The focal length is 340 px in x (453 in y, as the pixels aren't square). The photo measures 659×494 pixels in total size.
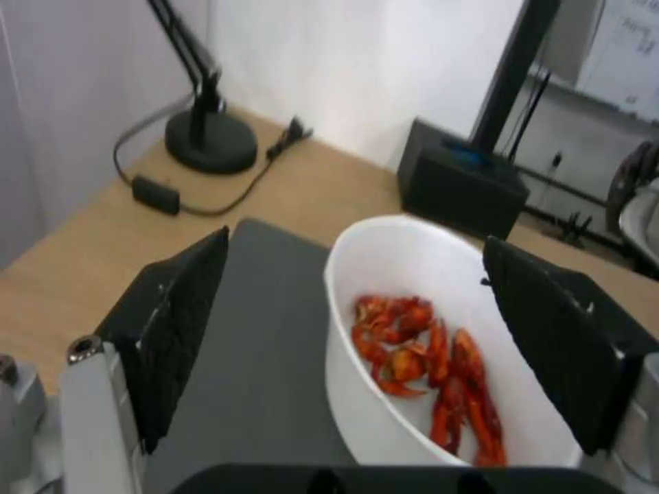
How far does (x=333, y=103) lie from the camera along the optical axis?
670 mm

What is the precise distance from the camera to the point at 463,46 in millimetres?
593

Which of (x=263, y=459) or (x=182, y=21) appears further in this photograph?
(x=182, y=21)

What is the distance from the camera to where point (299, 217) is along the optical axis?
0.51m

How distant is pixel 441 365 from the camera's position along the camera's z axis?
0.35 m

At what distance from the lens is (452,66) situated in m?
0.61

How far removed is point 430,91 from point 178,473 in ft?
1.98

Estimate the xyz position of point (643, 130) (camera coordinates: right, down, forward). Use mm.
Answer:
(2552, -712, 2706)

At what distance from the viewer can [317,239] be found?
1.588ft

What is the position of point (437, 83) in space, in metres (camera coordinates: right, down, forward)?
(0.202, -0.231, 0.626)

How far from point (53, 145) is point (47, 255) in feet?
1.76

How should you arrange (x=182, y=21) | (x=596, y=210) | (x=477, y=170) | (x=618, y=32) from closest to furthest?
(x=182, y=21)
(x=477, y=170)
(x=618, y=32)
(x=596, y=210)

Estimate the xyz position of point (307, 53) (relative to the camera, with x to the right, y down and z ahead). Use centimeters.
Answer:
(-4.1, -27.7, 63.7)

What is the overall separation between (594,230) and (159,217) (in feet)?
11.85

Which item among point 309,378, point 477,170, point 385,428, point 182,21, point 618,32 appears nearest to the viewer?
point 385,428

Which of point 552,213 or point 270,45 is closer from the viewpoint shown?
point 270,45

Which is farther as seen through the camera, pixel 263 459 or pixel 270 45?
pixel 270 45

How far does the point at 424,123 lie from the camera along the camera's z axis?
64.6 centimetres

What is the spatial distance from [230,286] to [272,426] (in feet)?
0.45

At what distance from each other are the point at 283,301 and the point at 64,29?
25.25 inches

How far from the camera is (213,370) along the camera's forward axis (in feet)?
1.02

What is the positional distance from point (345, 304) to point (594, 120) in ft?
10.88

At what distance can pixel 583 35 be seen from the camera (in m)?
1.38
